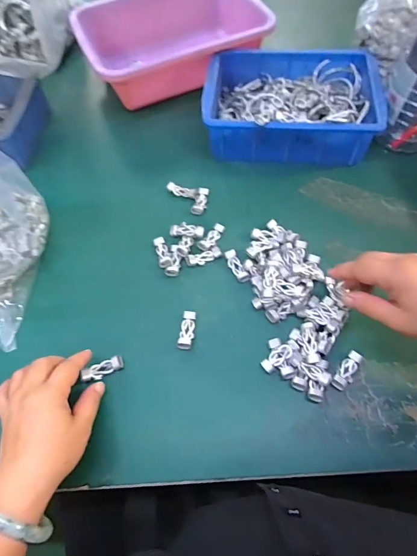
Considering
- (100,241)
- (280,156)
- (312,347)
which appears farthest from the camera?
(280,156)

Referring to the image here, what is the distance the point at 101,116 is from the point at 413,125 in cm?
49.3

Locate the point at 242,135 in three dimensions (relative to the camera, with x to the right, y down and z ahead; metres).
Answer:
(0.047, -0.197, 0.482)

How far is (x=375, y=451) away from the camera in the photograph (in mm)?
336

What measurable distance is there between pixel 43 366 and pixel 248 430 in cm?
21.2

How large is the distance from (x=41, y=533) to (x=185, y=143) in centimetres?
49.7

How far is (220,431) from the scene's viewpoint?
34.8 centimetres

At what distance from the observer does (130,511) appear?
35.7 centimetres

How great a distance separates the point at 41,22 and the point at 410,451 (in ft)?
2.399

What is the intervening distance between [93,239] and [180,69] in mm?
300

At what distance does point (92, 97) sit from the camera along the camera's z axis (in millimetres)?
635

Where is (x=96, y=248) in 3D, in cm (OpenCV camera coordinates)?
(-14.5, -3.9, 44.9)

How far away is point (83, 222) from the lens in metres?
0.466

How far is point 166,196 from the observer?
0.491 m

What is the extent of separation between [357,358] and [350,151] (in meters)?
0.287

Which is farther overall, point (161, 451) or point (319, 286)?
point (319, 286)

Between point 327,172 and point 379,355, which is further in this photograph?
point 327,172

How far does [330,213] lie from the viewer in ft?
1.542

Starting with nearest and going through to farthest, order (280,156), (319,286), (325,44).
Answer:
(319,286)
(280,156)
(325,44)

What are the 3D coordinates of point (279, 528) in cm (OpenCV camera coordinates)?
(4.6, 16.1, 22.3)

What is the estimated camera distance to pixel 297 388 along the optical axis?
14.13 inches

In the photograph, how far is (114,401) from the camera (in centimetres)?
36.7

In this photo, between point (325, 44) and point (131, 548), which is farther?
point (325, 44)
